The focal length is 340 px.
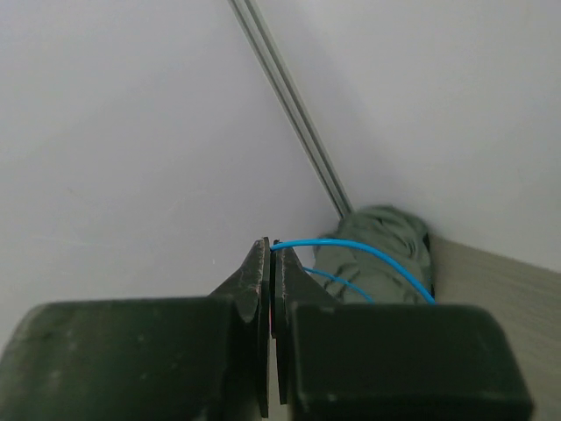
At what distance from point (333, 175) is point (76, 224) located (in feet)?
1.607

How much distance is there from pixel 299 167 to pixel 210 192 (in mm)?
199

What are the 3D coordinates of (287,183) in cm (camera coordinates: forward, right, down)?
(70.1, 1.2, -5.4)

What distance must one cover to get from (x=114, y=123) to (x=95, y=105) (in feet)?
0.105

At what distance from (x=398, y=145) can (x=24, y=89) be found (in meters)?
0.528

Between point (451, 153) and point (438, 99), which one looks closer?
point (438, 99)

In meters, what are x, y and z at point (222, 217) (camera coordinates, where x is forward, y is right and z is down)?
(0.632, -0.110, 0.014)

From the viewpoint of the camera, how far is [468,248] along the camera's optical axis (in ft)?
1.963

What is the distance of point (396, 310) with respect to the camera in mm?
34

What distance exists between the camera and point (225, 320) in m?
0.038

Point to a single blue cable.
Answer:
(362, 245)

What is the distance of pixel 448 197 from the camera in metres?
0.557

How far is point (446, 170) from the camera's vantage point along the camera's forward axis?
51.9 centimetres

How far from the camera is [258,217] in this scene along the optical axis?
0.678m

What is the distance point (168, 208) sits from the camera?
57.0 cm

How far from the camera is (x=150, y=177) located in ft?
1.774

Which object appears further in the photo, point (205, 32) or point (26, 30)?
point (205, 32)

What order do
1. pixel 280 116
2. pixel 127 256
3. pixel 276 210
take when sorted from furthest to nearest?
pixel 276 210 > pixel 280 116 > pixel 127 256
